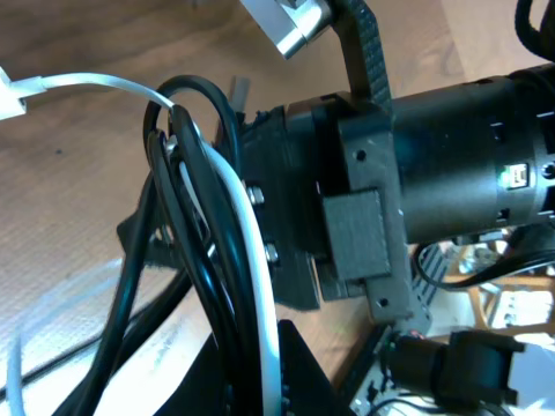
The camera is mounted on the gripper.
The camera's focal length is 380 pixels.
deeper object, pixel (58, 356) vs pixel (446, 155):
Pixel (58, 356)
straight-line distance pixel (58, 356) to pixel (343, 170):
246 mm
true distance pixel (370, 356) to pixel (446, 155):
385 mm
depth reading for pixel (343, 170):
111 mm
proximity winner pixel (539, 109) vs pixel (37, 216):
Pixel (539, 109)
nearer to lens (pixel (137, 119) / pixel (370, 356)):
Pixel (137, 119)
pixel (137, 119) distance from pixel (539, 109):
267 mm
